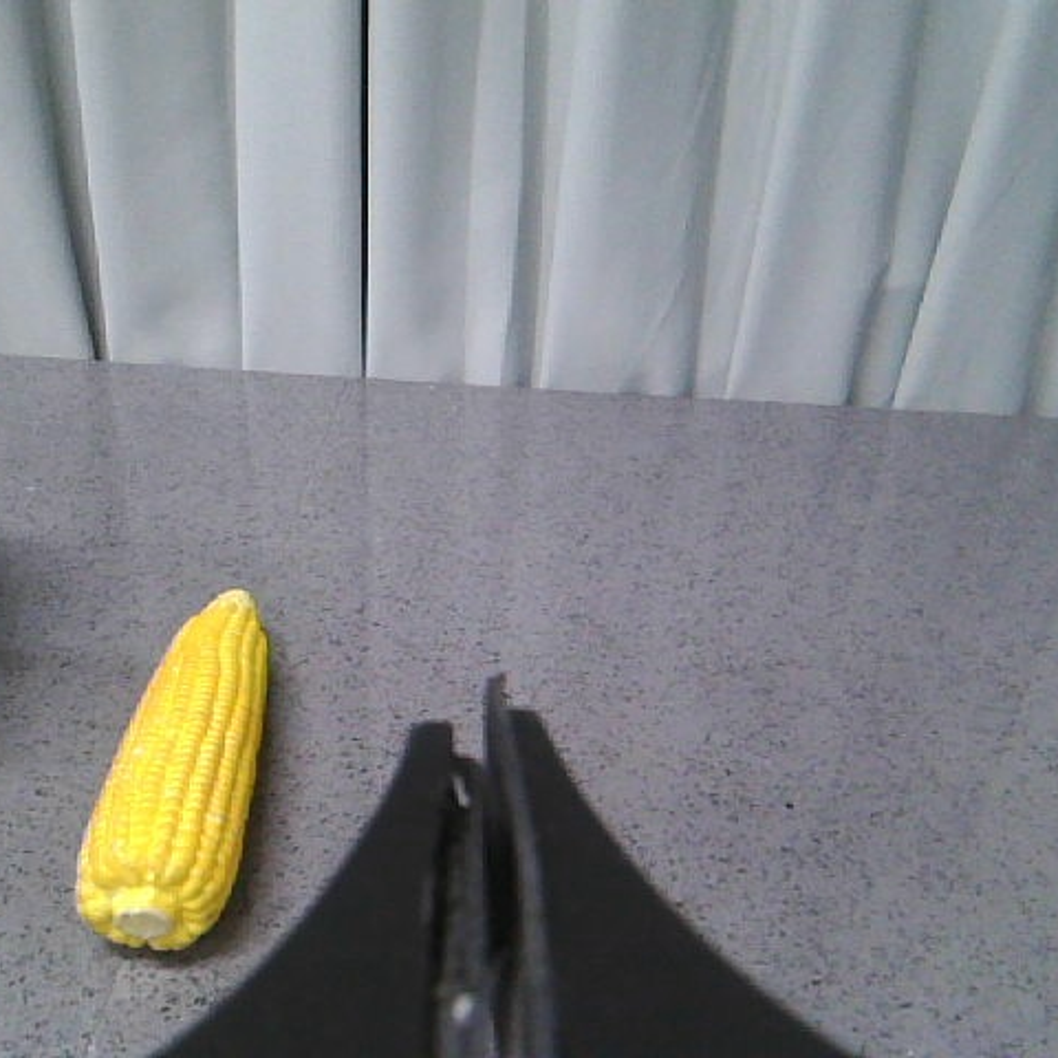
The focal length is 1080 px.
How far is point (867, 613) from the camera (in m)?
0.56
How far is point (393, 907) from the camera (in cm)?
7.8
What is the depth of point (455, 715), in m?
0.47
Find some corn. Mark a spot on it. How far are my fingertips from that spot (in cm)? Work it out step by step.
Where the fingertips would meet: pixel (486, 801), depth ≈ 11.7 cm
Corn: pixel (164, 838), depth ≈ 34.7 cm
Forward = object depth − fingertip depth = 34.7 − 11.7 = 23.0 cm
Right of the fingertips ≈ -9.7 cm
Down from the fingertips ≈ 7.5 cm
Total distance = √(forward² + right² + down²) = √(23.0² + (-9.7)² + 7.5²) = 26.1 cm
